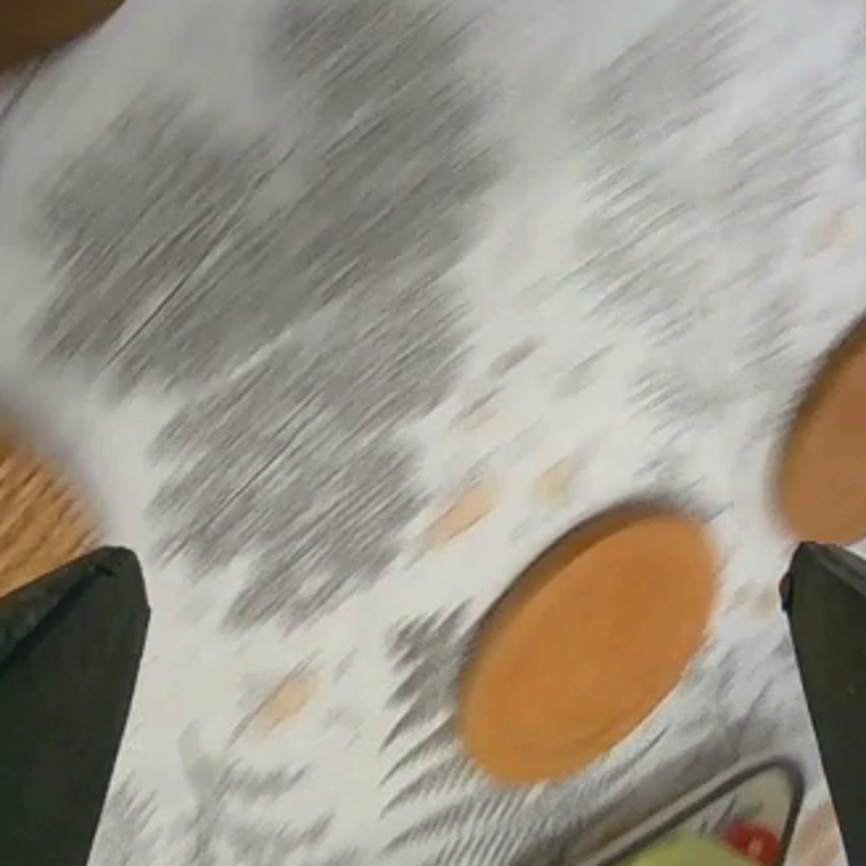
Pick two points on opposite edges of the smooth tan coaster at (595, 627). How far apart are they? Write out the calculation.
Actual span ≈ 8.7 cm
Edges: (472, 757), (702, 528)
Apparent span = √((702 − 472)² + (757 − 528)²) = 325 px
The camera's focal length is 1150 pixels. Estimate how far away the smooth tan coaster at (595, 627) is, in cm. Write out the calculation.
Depth = focal length × actual span / apparent span = 1150 × 8.7 / 325 = 30.8 cm
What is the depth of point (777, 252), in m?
0.284
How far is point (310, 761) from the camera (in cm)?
27.2
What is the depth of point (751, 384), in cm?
30.5
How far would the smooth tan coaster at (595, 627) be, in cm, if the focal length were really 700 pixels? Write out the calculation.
Depth = focal length × actual span / apparent span = 700 × 8.7 / 325 = 18.7 cm
